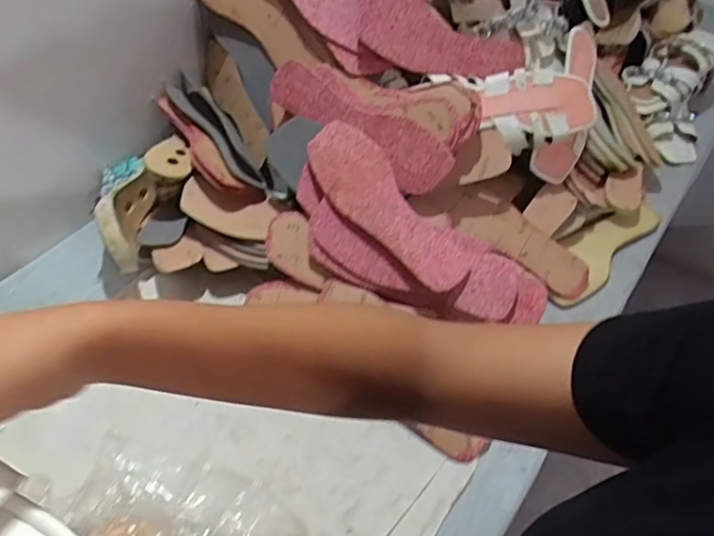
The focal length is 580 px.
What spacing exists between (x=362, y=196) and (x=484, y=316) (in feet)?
0.635

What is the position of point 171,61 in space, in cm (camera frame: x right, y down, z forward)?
(-27.7, -30.7, 86.2)

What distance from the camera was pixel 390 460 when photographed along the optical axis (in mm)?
609

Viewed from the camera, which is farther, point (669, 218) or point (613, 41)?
point (613, 41)

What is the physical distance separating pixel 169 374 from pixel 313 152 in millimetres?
437

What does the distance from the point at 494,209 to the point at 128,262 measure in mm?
472

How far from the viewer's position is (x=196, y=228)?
2.444ft

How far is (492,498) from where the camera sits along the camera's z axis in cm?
58.2

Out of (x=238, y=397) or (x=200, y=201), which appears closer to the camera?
(x=238, y=397)

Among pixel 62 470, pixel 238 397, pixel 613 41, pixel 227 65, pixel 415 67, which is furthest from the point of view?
pixel 613 41

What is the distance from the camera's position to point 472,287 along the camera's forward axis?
0.642 meters

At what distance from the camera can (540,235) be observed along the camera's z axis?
783mm

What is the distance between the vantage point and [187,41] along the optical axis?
0.848m

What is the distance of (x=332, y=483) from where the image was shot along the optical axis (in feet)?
1.973

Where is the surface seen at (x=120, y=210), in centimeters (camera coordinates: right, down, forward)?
(-30.8, -7.5, 75.2)

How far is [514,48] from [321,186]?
33.7 cm

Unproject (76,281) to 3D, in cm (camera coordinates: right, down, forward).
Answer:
(-36.6, 1.7, 75.2)

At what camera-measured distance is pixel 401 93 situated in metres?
0.722

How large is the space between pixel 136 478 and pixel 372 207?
367mm

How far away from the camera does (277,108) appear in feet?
2.412

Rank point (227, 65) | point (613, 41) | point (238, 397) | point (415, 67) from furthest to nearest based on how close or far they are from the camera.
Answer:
point (613, 41) → point (227, 65) → point (415, 67) → point (238, 397)

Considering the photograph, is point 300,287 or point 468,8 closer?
point 300,287

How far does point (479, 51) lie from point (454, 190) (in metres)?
0.194
